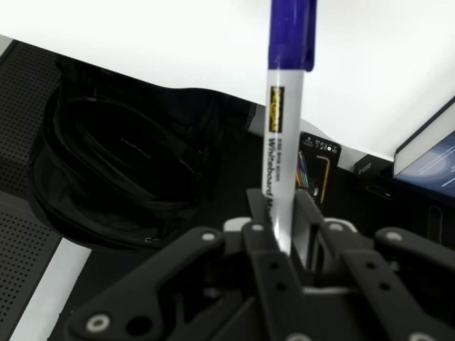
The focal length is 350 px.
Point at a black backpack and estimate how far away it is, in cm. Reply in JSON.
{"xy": [124, 156], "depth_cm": 54.8}
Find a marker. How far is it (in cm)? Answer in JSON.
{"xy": [284, 118], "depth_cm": 14.4}
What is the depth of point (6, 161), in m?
0.71
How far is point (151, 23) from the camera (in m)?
0.39
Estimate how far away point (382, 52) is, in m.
0.33
